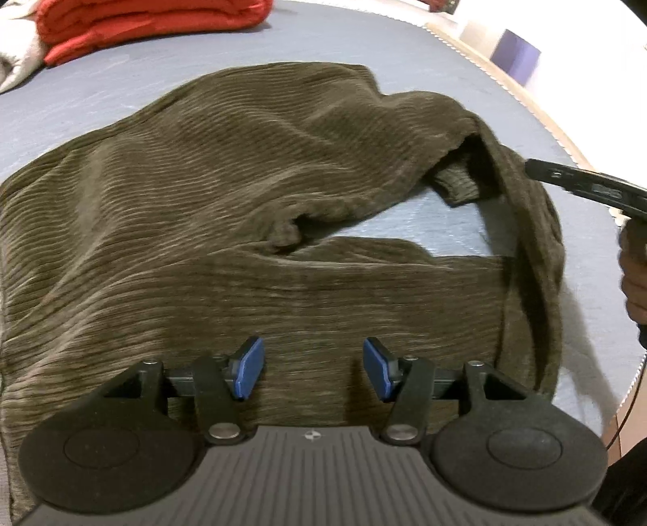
Of the pair the spot at (277, 132) and the spot at (333, 409), the one farther out is the spot at (277, 132).
Of the pair the pants @ (242, 193) and the spot at (322, 352), the one farther out is the pants @ (242, 193).
Of the pair the spot at (112, 308) and the spot at (362, 148), the one farther out is the spot at (362, 148).
